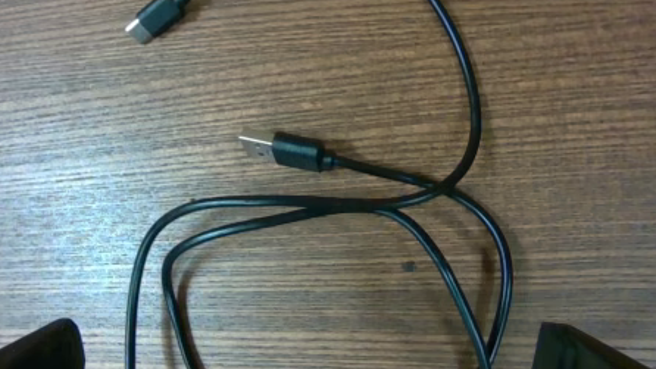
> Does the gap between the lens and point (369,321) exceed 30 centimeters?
no
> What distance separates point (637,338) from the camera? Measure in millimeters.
I'd estimate 148 millimeters.
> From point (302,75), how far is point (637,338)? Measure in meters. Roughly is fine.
Estimated: 0.14 meters.
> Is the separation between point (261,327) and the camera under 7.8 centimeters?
no
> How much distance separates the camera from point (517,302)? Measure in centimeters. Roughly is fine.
15 centimeters from the camera.
